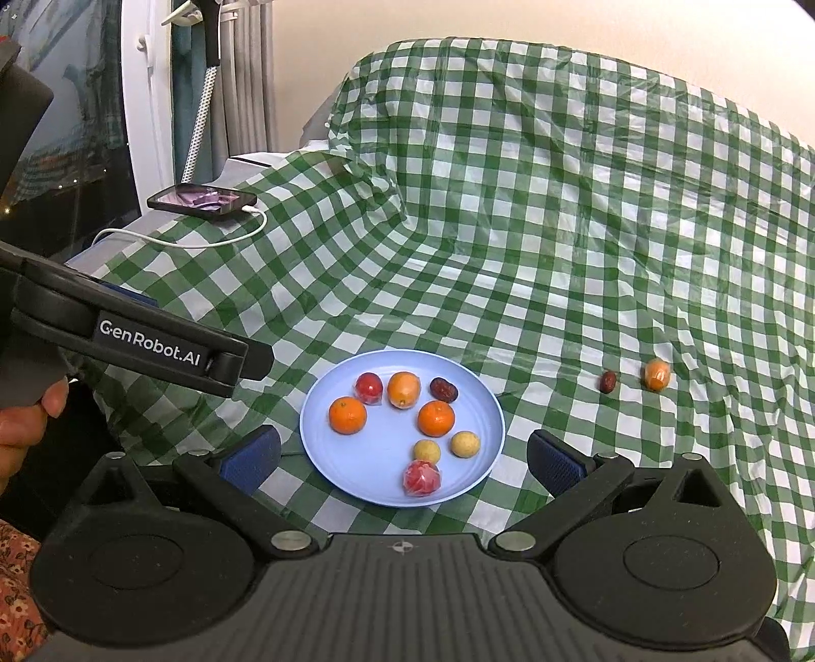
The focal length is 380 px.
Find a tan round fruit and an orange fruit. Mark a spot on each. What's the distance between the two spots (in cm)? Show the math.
Tan round fruit: pixel (465, 444), depth: about 34.7 cm
Orange fruit: pixel (346, 412), depth: about 35.9 cm
Offset across the image: about 11.7 cm
Depth offset = 35.9 - 34.7 = 1.2 cm
Total distance = sqrt(offset across the image^2 + depth offset^2) = sqrt(11.7^2 + 1.2^2) = 11.8 cm
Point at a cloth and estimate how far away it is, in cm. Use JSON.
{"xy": [541, 217], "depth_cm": 63.7}
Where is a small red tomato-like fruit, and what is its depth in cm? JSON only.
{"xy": [369, 389], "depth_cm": 39.5}
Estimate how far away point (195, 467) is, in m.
0.078
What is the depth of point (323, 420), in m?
0.373
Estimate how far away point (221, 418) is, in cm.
34.4
